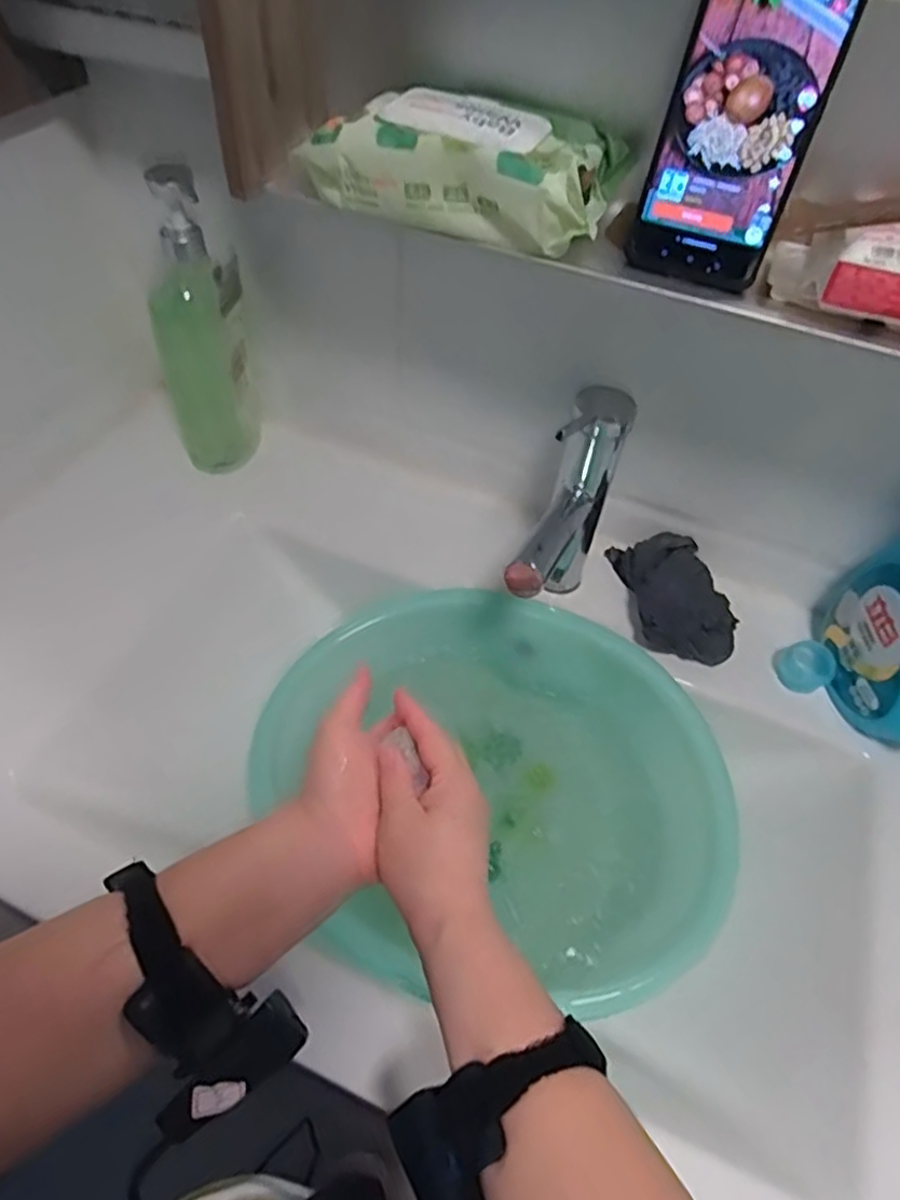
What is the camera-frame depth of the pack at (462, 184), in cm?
43.9
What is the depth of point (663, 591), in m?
0.605
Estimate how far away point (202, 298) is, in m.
0.625
